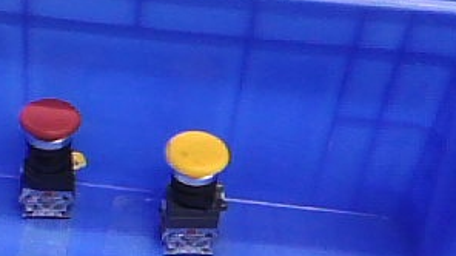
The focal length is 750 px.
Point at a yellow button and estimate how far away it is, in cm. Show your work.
Location: (196, 151)
Opposite edges: (165, 154), (228, 154)
Size in pixels = 228 − 165 = 63 px
True size ≈ 3.7 cm
Depth = focal length × true size ÷ size in pixels = 750 × 3.7 ÷ 63 = 44.0 cm
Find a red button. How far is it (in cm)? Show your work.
Location: (48, 119)
Opposite edges: (20, 120), (80, 120)
Size in pixels = 80 − 20 = 60 px
True size ≈ 3.6 cm
Depth = focal length × true size ÷ size in pixels = 750 × 3.6 ÷ 60 = 45.0 cm
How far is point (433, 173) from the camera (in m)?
0.473
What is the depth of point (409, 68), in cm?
45.6
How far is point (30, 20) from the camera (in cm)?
45.6
